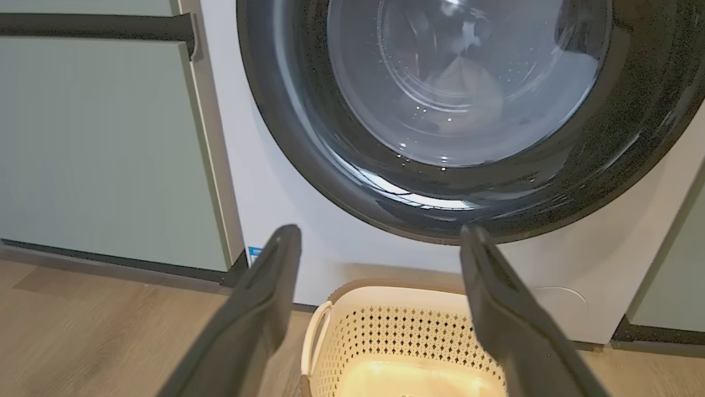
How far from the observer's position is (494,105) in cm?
47.1

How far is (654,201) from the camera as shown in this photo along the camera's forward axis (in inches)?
19.08

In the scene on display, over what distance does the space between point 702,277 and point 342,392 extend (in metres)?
0.538

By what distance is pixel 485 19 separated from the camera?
1.410 ft

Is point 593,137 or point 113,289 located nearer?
point 593,137

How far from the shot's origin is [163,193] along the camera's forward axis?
2.177 feet

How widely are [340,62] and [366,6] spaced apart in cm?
7.2

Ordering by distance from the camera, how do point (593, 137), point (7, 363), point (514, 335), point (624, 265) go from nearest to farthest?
point (514, 335)
point (593, 137)
point (624, 265)
point (7, 363)

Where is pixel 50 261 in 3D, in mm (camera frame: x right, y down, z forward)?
(-664, 139, 951)

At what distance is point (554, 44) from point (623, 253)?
1.024 feet

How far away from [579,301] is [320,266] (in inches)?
15.92

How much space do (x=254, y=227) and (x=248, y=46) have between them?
0.299 metres

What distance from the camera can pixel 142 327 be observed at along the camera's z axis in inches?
30.52

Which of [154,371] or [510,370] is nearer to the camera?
[510,370]

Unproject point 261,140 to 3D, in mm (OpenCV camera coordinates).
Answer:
(-121, -77, 567)

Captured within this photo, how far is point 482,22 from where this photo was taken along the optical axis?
0.433 metres

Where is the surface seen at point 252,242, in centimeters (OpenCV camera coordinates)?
(-15.9, 7.1, 68.6)

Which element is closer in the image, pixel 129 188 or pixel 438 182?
pixel 438 182

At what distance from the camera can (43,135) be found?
65.3 cm

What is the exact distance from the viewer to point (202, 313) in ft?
2.611

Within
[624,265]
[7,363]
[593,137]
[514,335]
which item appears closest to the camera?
[514,335]

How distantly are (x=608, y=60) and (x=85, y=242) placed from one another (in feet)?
2.835

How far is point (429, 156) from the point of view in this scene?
1.690ft
